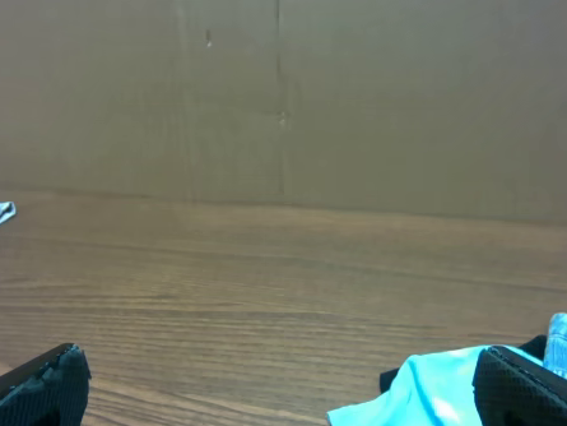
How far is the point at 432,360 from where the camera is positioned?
0.305m

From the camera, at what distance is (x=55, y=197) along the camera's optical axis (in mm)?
716

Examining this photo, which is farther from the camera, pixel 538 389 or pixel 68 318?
pixel 68 318

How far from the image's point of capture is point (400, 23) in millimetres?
524

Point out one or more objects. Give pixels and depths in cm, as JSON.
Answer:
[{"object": "brown wall", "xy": [284, 91], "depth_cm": 58.8}]

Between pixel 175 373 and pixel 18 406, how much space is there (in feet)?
0.964

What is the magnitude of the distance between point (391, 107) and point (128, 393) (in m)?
0.463

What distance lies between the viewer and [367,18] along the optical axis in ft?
1.739

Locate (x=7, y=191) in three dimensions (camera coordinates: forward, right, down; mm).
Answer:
(740, -501, -38)

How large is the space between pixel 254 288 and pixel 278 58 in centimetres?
32.1

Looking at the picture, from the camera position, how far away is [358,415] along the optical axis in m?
0.296

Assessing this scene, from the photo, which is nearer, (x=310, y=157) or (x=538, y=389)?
(x=538, y=389)

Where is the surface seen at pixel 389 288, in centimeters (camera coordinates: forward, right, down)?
(44.6, 11.4, 8.2)

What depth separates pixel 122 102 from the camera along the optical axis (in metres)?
0.645

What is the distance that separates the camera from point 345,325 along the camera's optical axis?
0.393 m

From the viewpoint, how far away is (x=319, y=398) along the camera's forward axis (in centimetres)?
31.6

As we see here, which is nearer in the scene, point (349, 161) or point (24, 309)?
point (24, 309)

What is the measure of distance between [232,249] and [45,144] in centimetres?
42.5
